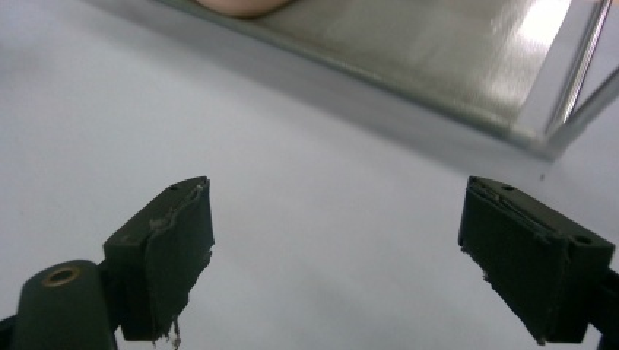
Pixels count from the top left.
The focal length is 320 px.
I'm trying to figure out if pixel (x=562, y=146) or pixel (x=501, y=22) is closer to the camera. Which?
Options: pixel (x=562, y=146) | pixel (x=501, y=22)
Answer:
pixel (x=562, y=146)
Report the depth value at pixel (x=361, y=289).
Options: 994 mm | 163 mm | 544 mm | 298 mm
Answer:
163 mm
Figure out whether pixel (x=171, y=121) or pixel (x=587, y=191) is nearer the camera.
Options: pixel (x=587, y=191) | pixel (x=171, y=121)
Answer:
pixel (x=587, y=191)
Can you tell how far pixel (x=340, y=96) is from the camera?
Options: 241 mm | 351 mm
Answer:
241 mm
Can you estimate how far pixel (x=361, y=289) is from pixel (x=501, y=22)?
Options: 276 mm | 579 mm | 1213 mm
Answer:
276 mm
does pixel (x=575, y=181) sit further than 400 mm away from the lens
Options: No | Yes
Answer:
No
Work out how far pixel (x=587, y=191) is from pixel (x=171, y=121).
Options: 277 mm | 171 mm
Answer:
277 mm
